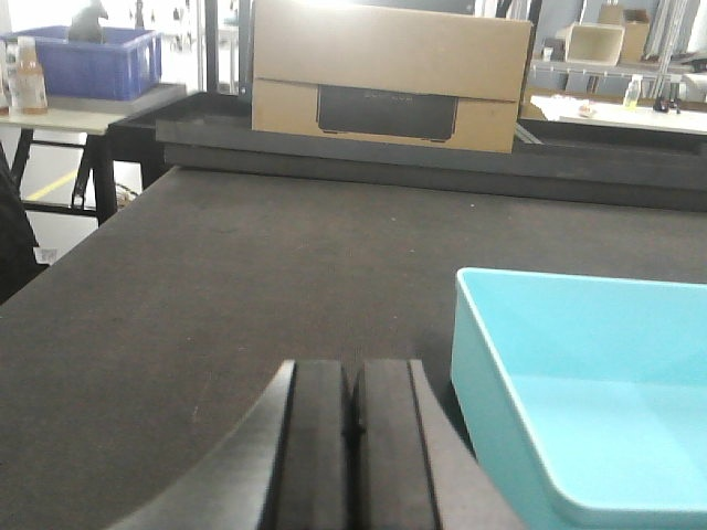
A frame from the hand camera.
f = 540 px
Which sits further from the lens, the dark grey textured conveyor belt at (255, 266) or the pale turquoise plastic bin at (586, 387)? Answer in a sentence. -> In this photo, of the pale turquoise plastic bin at (586, 387) and the dark grey textured conveyor belt at (255, 266), the more distant one is the dark grey textured conveyor belt.
How much distance lies between the brown cardboard box at (387, 72) and the pale turquoise plastic bin at (586, 387), point to point? Report lengths in cm. Round it. Answer in a sentence. -> Going straight from the brown cardboard box at (387, 72) to the pale turquoise plastic bin at (586, 387) covers 62 centimeters.
Where along the depth axis is the brown cardboard box at (387, 72), counting from the camera? Report lengths in cm. Round it. Answer in a sentence. -> The scene depth at the brown cardboard box at (387, 72) is 93 centimeters.
What's the spatial distance between the dark grey textured conveyor belt at (255, 266) and the surface at (299, 261)? Report lengths in cm. Round it. Answer in a sentence. -> The 3D distance between the dark grey textured conveyor belt at (255, 266) and the surface at (299, 261) comes to 6 centimeters.
Camera-to-surface at (60, 478) range? Report lengths in cm. Round it. Tell me briefly. -> The surface at (60, 478) is at a depth of 36 centimeters.
The surface at (550, 405) is how far from the surface at (101, 341)? Report lengths in cm. Round it. Answer in a sentence. -> Measured in 3D, the distance from the surface at (101, 341) to the surface at (550, 405) is 40 centimeters.
If I drew a straight line from the surface at (639, 201) to the surface at (549, 314), how long would it be? Report lengths in cm. Round it. Answer in a sentence. -> A straight line from the surface at (639, 201) to the surface at (549, 314) would be 63 centimeters long.
